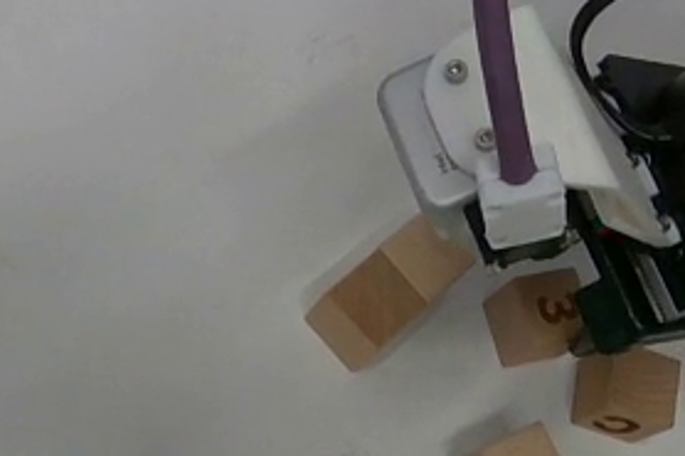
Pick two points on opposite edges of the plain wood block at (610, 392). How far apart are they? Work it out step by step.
Actual size ≈ 4.0 cm
Edge pixels: (574, 389), (677, 399)
Apparent size = √((677 − 574)² + (399 − 389)²) = 103 px
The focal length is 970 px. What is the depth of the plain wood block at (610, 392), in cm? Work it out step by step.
Distance from the camera = focal length × actual size / apparent size = 970 × 4.0 / 103 = 37.7 cm
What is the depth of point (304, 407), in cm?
37.6
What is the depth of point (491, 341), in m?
0.405
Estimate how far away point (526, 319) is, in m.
0.380
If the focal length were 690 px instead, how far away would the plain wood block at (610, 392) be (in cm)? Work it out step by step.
Distance from the camera = focal length × actual size / apparent size = 690 × 4.0 / 103 = 26.8 cm
